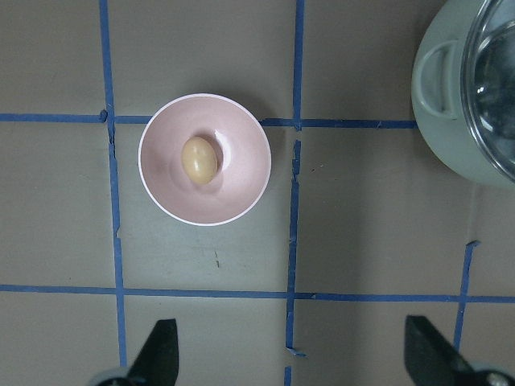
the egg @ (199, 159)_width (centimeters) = 4
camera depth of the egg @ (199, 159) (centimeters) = 44
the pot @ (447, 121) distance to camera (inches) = 15
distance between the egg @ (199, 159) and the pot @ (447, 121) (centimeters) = 27
